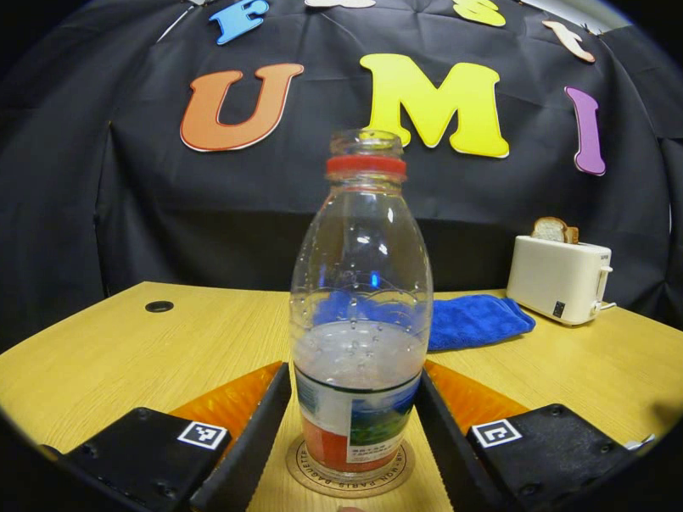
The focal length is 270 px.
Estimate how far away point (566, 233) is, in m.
0.384
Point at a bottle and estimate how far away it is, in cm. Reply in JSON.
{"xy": [361, 301], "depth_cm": 9.3}
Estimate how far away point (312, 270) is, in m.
0.099
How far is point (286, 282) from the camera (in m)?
0.517
